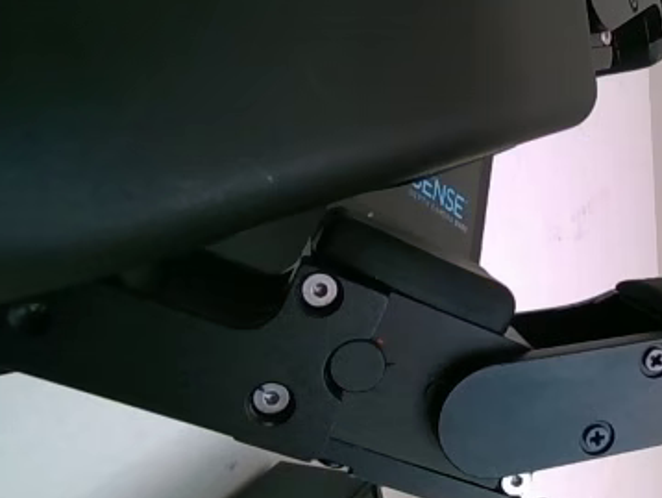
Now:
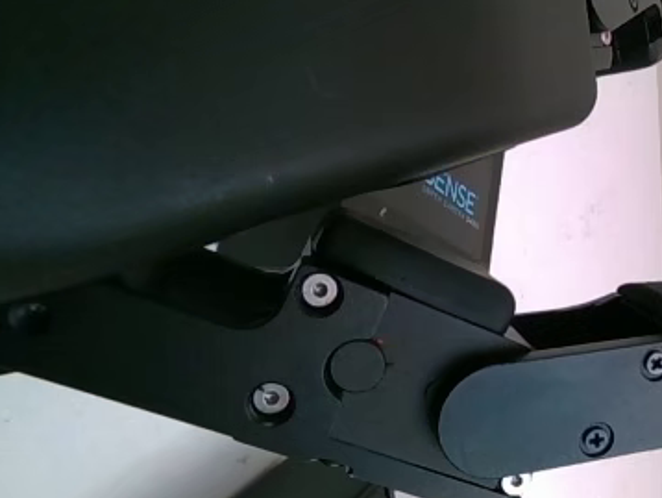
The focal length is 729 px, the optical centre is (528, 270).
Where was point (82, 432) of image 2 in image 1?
[65, 440]
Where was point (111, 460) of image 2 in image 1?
[96, 467]
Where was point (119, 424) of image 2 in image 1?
[103, 432]
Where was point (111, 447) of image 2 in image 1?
[96, 454]
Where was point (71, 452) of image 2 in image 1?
[54, 460]
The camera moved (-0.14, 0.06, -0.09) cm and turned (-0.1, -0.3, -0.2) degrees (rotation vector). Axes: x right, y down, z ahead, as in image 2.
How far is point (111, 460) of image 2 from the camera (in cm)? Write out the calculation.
Same point in image 1: (96, 467)
Lens distortion: small
Corrected for the turn = (96, 467) rotated by (0.1, 0.3, 0.2) degrees = (101, 464)
Shift in x = 101 - 111 = -10 px
Pixels from centre = 101 - 528 = -427 px
Depth = (focal length * move right - pixels from centre * move ahead) / shift = (729 * (-0.14) - (-427) * (-0.09)) / (-10) = (-102.06 - 38.43) / (-10) = -140.49 / (-10) = 14.0 cm
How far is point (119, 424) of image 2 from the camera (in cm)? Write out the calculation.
Same point in image 1: (103, 432)
Lens distortion: small
Corrected for the turn = (103, 432) rotated by (0.1, 0.3, 0.2) degrees = (108, 429)
Shift in x = 108 - 119 = -11 px
Pixels from centre = 108 - 528 = -420 px
Depth = (focal length * move right - pixels from centre * move ahead) / shift = (729 * (-0.14) - (-420) * (-0.09)) / (-11) = (-102.06 - 37.8) / (-11) = -139.86 / (-11) = 12.7 cm
